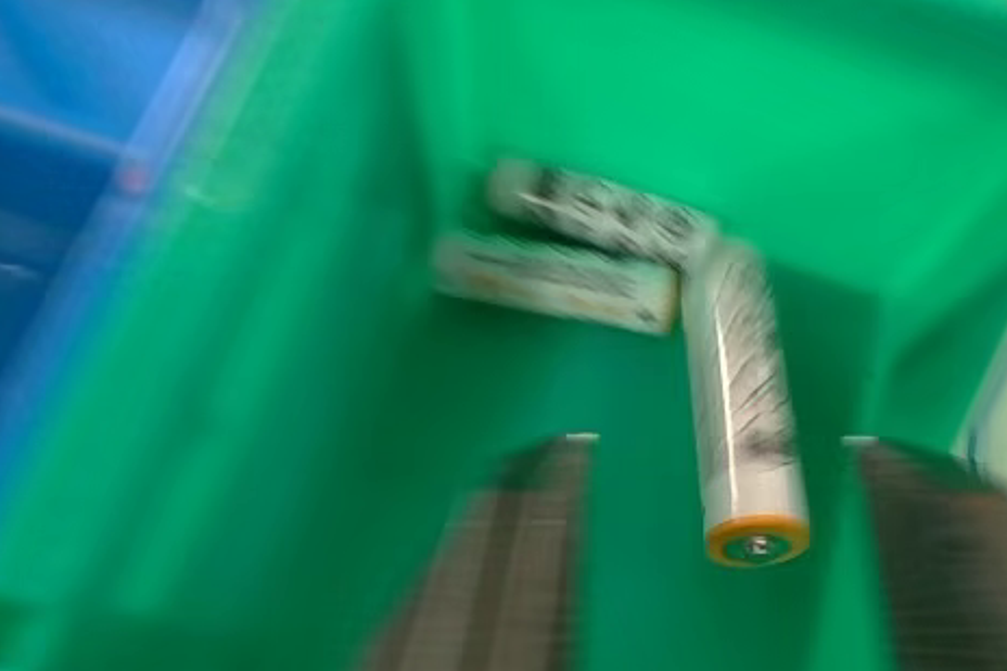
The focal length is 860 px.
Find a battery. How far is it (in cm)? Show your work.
Location: (743, 413)
Opposite edges: (694, 408), (789, 399)
Span in pixels = sqrt((789 - 694)**2 + (408 - 399)**2) = 95 px
Physical span ~ 1.9 cm
Distance = focal length * physical span / span in pixels = 860 * 1.9 / 95 = 17.2 cm
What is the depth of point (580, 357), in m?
0.194
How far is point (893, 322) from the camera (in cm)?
19.5
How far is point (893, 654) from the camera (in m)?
0.080
